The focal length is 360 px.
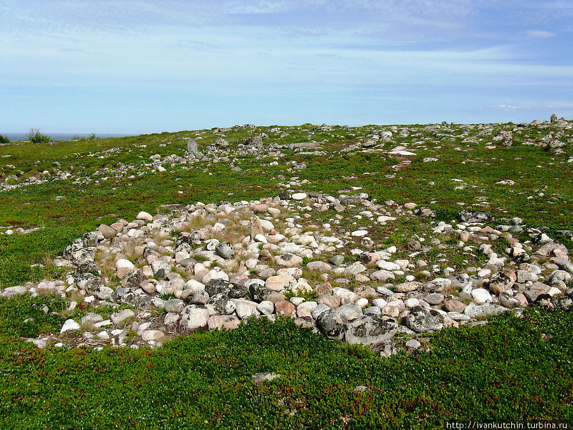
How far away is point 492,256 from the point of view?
12938 mm

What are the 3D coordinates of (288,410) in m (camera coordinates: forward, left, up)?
(6.70, -0.03, -3.61)

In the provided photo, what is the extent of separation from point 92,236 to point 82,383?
8.84 metres

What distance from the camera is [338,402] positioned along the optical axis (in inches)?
264

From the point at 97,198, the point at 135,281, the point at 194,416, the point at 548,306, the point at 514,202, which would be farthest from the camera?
the point at 97,198

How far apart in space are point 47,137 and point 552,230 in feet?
229

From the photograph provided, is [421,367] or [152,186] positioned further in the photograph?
[152,186]

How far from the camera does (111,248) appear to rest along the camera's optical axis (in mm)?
14383

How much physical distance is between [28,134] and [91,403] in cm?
7057

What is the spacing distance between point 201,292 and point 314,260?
4386 mm

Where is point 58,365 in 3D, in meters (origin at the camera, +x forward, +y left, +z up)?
(7.69, 4.83, -3.18)

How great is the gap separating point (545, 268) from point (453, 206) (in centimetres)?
723

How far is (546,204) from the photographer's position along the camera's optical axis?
18125mm

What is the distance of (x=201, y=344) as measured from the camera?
8633mm

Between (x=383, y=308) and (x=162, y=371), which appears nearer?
(x=162, y=371)

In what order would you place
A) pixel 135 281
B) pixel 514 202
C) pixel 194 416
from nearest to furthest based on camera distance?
pixel 194 416 < pixel 135 281 < pixel 514 202

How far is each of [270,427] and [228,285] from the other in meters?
5.13

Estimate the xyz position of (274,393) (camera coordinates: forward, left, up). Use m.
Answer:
(6.99, 0.23, -3.43)

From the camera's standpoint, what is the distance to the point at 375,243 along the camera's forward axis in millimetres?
14992

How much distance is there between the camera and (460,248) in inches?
546

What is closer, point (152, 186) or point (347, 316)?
point (347, 316)

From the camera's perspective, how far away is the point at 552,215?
1652cm

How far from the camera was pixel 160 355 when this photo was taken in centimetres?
823
